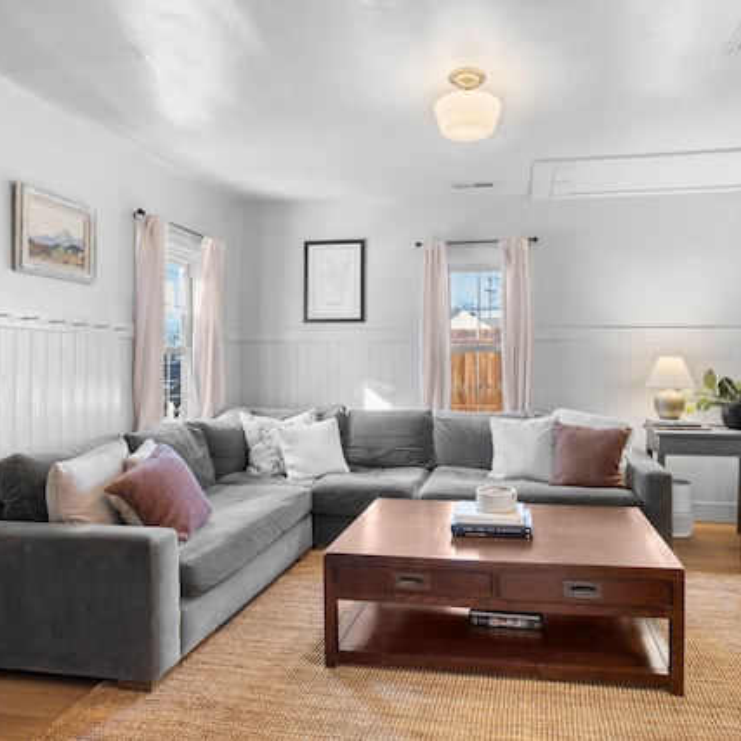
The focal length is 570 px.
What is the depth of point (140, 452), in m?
2.590
